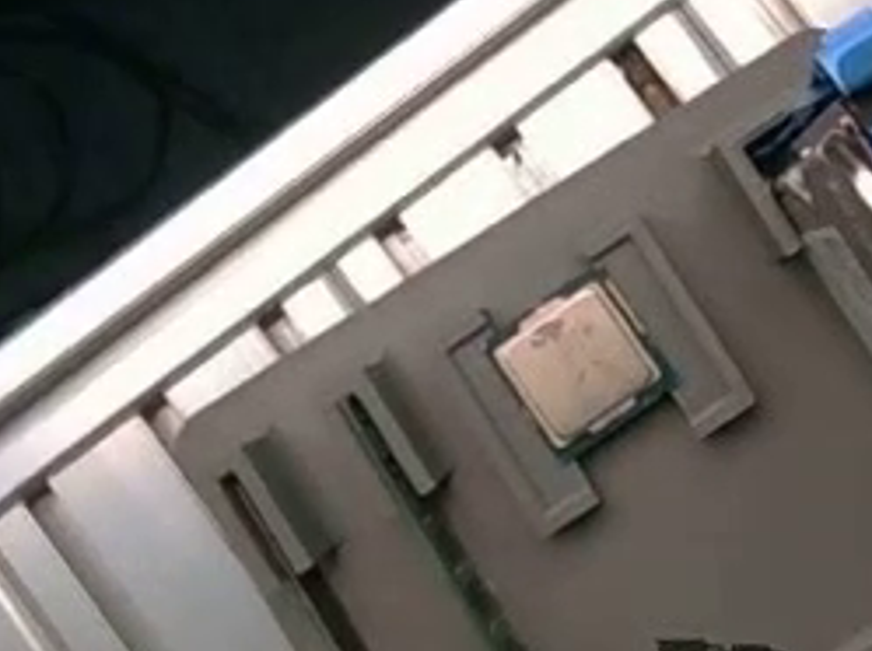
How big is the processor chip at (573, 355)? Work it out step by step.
True size: about 3.6 cm
Opposite edges: (540, 305), (617, 422)
Apparent size = sqrt((617 - 540)^2 + (422 - 305)^2) = 140 px
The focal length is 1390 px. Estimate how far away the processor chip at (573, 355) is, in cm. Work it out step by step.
Depth = focal length * true size / apparent size = 1390 * 3.6 / 140 = 35.7 cm
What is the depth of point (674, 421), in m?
0.363
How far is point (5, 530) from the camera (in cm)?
37.2
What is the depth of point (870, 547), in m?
0.360
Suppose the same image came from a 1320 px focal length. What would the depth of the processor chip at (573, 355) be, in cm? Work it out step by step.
Depth = focal length * true size / apparent size = 1320 * 3.6 / 140 = 33.9 cm
